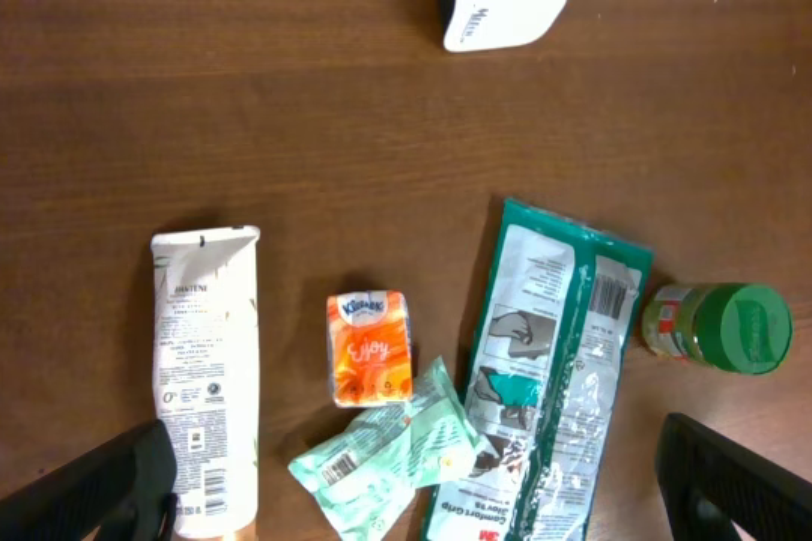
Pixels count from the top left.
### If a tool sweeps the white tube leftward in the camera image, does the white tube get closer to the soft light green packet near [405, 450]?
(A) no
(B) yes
(A)

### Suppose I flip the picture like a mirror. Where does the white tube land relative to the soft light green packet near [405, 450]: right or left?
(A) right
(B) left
(A)

